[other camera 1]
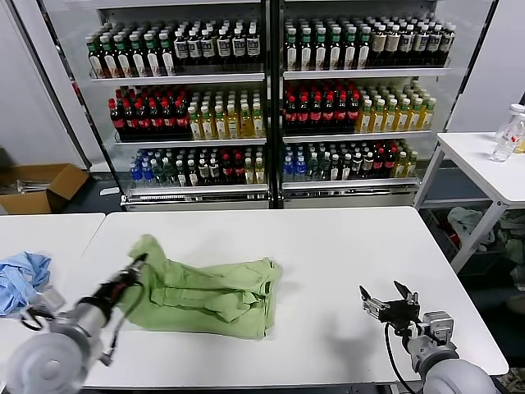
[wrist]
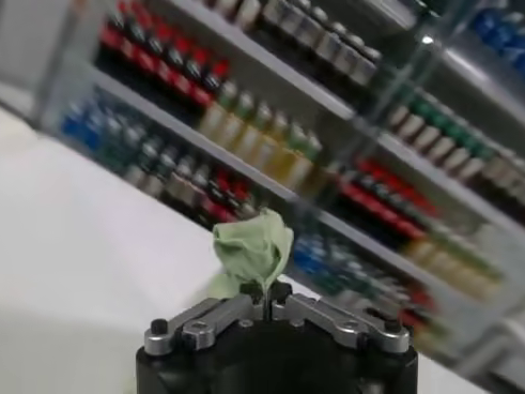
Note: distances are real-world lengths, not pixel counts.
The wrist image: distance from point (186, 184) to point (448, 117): 1.00 m.
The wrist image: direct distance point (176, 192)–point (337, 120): 0.68 m.
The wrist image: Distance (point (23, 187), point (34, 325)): 0.20 m.
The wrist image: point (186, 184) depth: 1.32 m.
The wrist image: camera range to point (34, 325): 0.30 m.
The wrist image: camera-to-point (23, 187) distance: 0.42 m.
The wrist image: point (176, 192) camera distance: 1.34 m.
